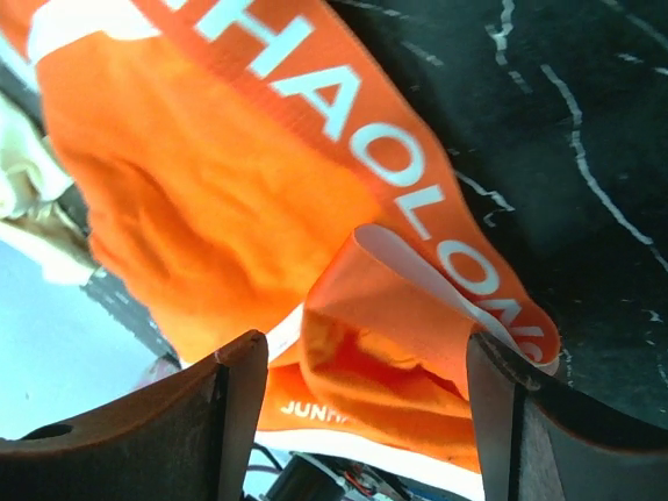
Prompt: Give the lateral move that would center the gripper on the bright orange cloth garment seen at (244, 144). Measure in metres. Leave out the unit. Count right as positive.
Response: -0.03

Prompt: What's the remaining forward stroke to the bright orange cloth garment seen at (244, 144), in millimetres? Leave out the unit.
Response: 35

